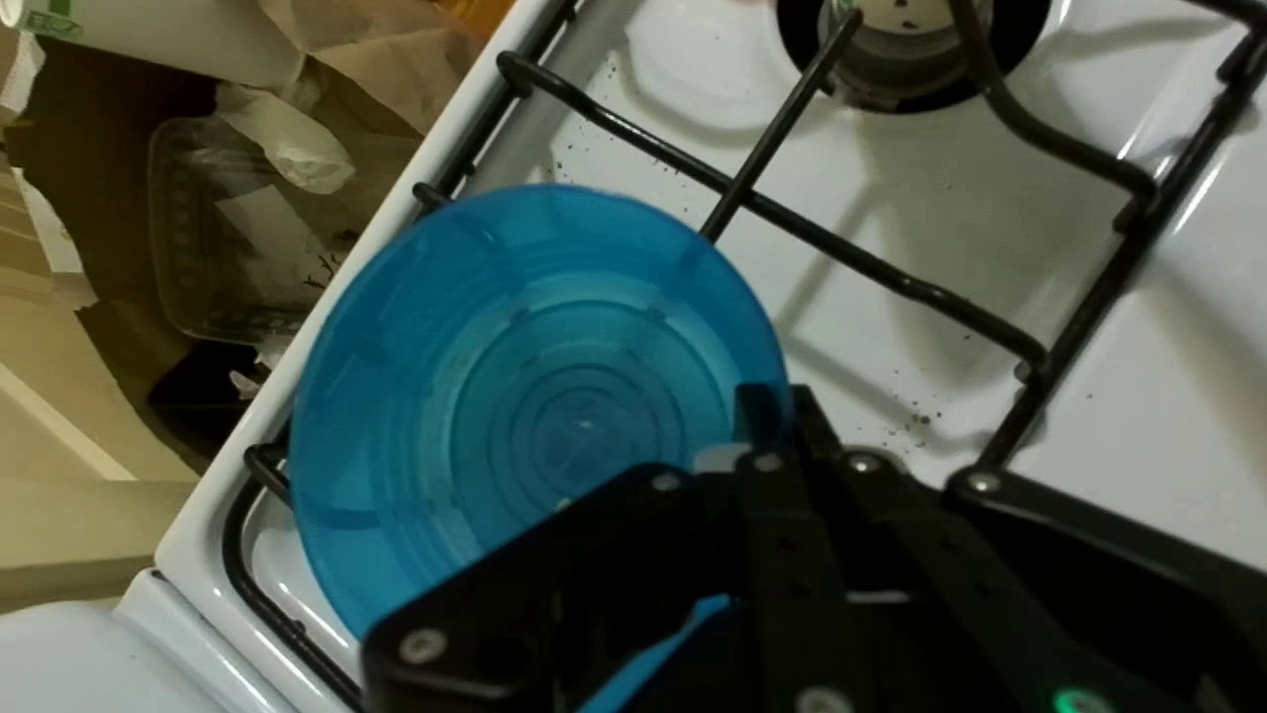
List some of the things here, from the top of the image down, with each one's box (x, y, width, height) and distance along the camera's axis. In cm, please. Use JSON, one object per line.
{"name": "white gas stove", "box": [114, 0, 1153, 713], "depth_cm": 25.6}
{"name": "brown paper bag", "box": [259, 0, 223, 135], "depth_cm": 46.0}
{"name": "clear plastic container", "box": [148, 117, 271, 228], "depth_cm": 53.7}

